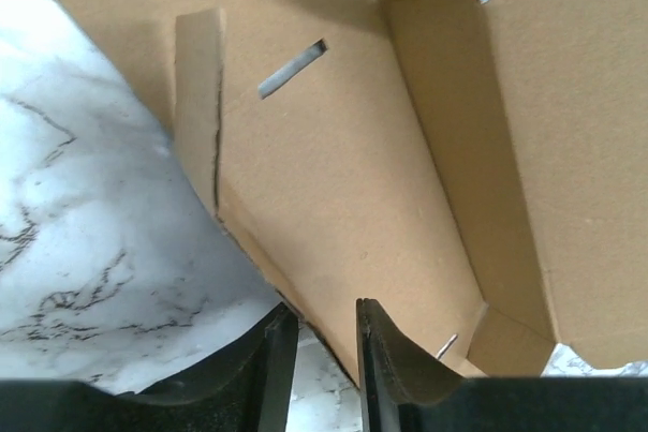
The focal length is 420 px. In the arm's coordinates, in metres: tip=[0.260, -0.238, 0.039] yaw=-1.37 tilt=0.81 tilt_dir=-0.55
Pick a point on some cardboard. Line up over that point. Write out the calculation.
Cardboard: at (468, 166)
Spot straight below the gripper: (294, 287)
Gap right in the image ≈ 0.064 m
Gap up in the image ≈ 0.045 m
Image right, in the arm's axes = (cos(yaw), sin(yaw)) = (cos(-1.37), sin(-1.37)) = (0.199, -0.980)
Image up, in the arm's axes = (-sin(yaw), cos(yaw)) = (0.980, 0.199)
Move = gap right × image right + gap up × image up = 0.064 × (0.199, -0.980) + 0.045 × (0.980, 0.199) = (0.057, -0.054) m
Target = tip + move = (0.260, -0.238) + (0.057, -0.054) = (0.317, -0.292) m
Distance to move = √(0.057² + (-0.054)²) = 0.079 m
Already lined up (within 0.02 m)? 0.079 ≥ 0.02, so no
